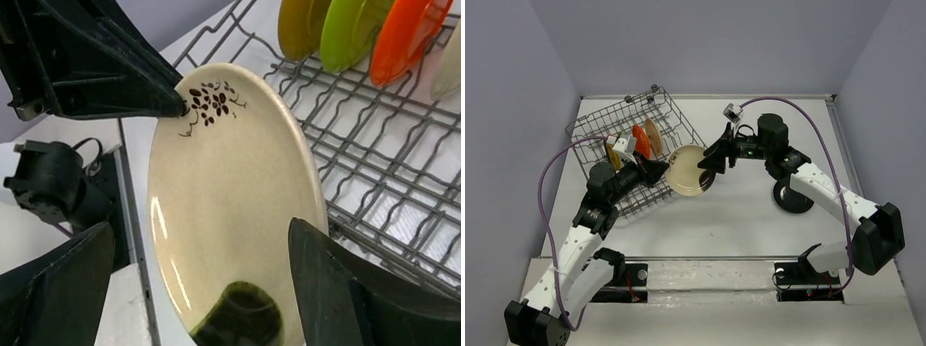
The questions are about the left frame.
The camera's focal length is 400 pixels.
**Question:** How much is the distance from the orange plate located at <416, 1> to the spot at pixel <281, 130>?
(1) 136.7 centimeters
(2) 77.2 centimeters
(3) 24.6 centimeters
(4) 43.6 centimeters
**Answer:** (3) 24.6 centimeters

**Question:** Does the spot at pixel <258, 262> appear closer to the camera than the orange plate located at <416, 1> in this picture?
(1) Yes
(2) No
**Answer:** (1) Yes

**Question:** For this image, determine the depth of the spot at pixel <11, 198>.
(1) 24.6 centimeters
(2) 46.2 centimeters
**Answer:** (2) 46.2 centimeters

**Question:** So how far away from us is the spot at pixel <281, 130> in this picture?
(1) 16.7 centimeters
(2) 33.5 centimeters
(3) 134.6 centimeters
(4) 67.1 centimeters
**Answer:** (1) 16.7 centimeters

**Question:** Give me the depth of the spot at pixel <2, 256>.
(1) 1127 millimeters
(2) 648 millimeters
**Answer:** (2) 648 millimeters

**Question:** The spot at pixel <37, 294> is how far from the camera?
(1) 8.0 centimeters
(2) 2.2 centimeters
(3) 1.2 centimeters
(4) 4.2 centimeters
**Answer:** (1) 8.0 centimeters

